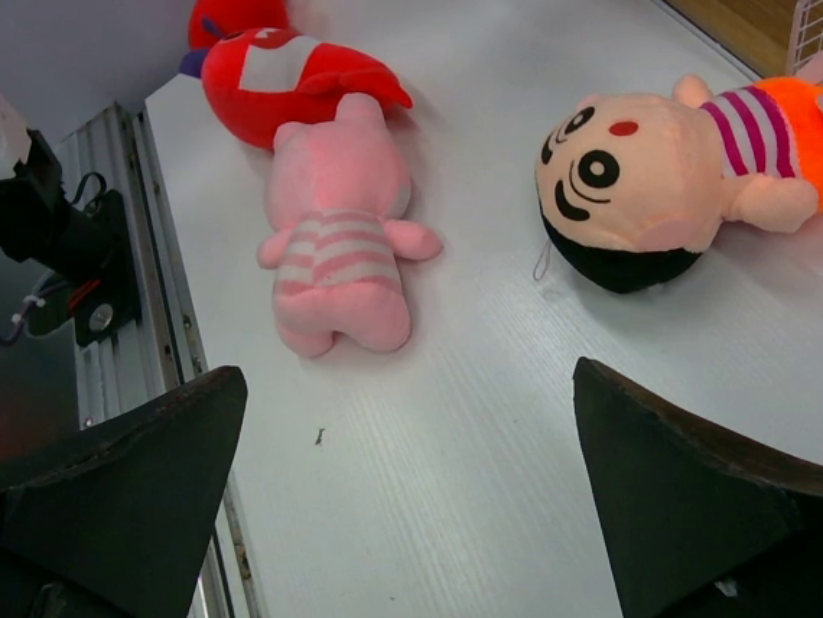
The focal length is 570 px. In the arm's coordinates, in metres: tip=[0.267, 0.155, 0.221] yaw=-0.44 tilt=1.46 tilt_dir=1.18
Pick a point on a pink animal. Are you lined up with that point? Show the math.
Pink animal: pixel (340, 188)
Where the gripper would land, going straight down: (552, 526)
Error right in the image: about -0.107 m
Error up in the image: about 0.217 m
Image right, in the arm's axes = (cos(yaw), sin(yaw)) = (cos(-0.44), sin(-0.44)) = (0.905, -0.426)
Image up, in the arm's axes = (-sin(yaw), cos(yaw)) = (0.426, 0.905)
Move = error right * image right + error up * image up = -0.107 * (0.905, -0.426) + 0.217 * (0.426, 0.905) = (-0.004, 0.242) m
Target = tip + move = (0.267, 0.155) + (-0.004, 0.242) = (0.263, 0.397) m
Distance to move = sqrt((-0.004)^2 + 0.242^2) = 0.242 m
Lined up (within 0.02 m)? 0.242 >= 0.02, so no
